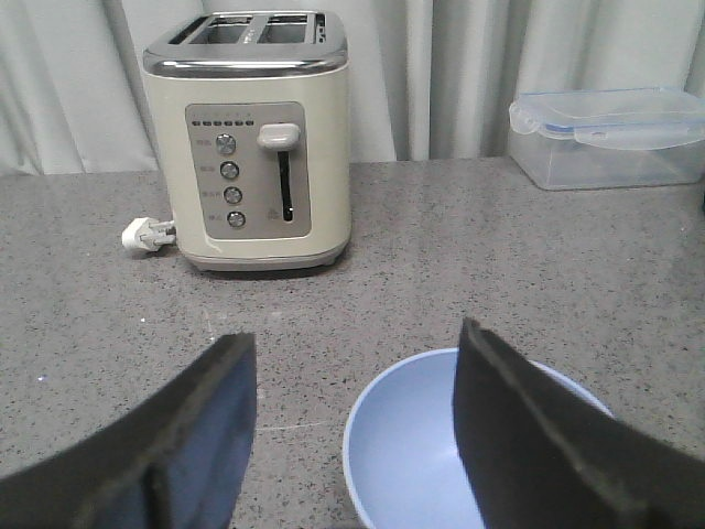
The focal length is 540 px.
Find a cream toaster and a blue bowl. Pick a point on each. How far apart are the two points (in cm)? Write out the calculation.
Cream toaster: pixel (248, 87), depth ~ 36.9 cm
Blue bowl: pixel (404, 473), depth ~ 29.0 cm
Offset across the image ~ 24.9 cm
Depth offset = 36.9 - 29.0 = 7.9 cm
Total distance = sqrt(offset across the image**2 + depth offset**2) = sqrt(24.9**2 + 7.9**2) = 26.1 cm
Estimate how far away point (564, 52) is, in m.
0.657
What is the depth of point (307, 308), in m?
0.427
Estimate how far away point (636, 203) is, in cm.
57.3
